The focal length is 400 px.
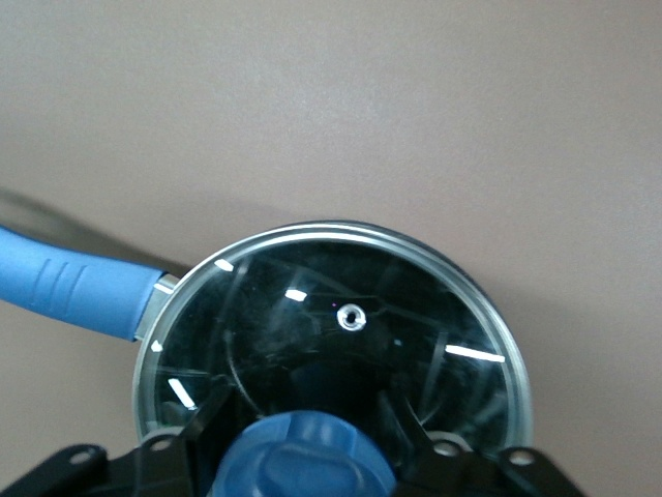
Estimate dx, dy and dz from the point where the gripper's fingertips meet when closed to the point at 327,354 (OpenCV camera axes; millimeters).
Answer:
(7, -20, 3)

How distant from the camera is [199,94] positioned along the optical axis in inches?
9.62

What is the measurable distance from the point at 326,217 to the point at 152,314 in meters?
0.114

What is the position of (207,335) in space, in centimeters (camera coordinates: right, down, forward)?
(-5.6, 3.6, 17.5)

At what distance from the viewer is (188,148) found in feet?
0.820

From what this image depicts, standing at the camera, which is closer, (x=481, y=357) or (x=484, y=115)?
(x=481, y=357)

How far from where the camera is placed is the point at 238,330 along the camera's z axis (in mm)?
173

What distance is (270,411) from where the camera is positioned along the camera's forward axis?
165 millimetres

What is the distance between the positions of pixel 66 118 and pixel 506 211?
0.280 m

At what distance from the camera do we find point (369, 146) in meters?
0.243

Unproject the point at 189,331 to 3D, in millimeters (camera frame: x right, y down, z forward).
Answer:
(-64, 35, 176)

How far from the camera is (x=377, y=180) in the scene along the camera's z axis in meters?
0.245

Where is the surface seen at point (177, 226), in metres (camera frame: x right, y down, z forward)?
(-0.101, -0.017, 0.258)

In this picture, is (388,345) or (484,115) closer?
(388,345)

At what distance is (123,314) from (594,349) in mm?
271

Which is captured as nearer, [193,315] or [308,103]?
[193,315]

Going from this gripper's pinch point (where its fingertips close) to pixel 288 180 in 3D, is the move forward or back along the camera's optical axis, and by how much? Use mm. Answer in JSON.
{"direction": "forward", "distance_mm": 85}

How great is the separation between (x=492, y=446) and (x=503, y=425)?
0.41 inches

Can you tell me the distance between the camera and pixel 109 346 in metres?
0.276

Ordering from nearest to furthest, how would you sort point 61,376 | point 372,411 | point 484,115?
point 372,411 → point 484,115 → point 61,376

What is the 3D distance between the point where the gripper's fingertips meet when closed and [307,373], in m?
0.013

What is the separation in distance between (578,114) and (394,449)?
213 millimetres

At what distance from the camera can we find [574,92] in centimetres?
22.8

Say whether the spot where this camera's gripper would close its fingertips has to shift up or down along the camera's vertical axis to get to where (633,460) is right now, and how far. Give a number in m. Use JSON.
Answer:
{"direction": "down", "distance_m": 0.073}

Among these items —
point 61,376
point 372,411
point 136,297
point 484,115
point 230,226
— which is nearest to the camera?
point 372,411

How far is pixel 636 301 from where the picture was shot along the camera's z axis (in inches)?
9.61

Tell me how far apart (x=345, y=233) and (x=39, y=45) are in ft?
0.772
